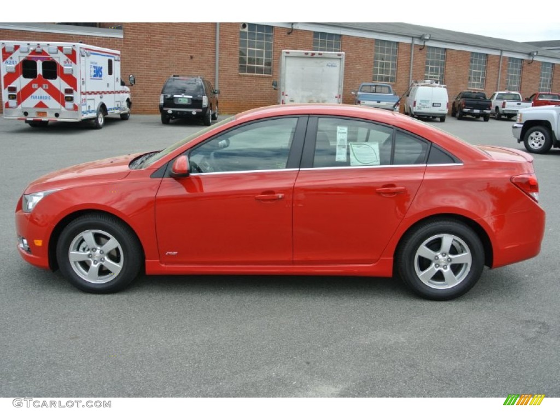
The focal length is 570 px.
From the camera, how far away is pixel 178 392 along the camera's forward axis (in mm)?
3322

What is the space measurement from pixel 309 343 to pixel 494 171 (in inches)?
83.0

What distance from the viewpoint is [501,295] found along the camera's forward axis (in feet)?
16.3

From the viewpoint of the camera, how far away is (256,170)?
4.66 m

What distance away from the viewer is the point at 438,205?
180 inches

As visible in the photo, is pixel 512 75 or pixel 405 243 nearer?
pixel 405 243

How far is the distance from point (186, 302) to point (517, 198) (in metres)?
2.86

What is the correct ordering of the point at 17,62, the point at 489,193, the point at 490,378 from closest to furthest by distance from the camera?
1. the point at 490,378
2. the point at 489,193
3. the point at 17,62

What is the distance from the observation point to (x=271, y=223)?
4.61 metres

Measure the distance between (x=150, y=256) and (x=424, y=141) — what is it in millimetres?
2468

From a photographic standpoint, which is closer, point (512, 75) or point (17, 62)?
point (17, 62)

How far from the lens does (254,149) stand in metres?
4.74

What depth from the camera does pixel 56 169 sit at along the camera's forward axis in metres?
11.0

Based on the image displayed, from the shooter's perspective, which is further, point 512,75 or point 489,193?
point 512,75

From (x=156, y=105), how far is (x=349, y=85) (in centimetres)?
1179

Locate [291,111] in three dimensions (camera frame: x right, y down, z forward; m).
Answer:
(0.10, -0.84, 4.82)

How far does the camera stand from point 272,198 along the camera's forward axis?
4562 millimetres

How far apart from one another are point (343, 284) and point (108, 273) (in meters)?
2.07

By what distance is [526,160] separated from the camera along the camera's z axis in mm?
4980

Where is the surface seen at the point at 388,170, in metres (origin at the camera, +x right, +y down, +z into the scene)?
(0.88, -0.32, 4.66)

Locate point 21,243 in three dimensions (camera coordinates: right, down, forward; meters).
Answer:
(-2.25, 0.29, 4.95)

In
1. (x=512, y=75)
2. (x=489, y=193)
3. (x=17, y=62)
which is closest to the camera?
(x=489, y=193)

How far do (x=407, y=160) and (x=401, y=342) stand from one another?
1.52 metres
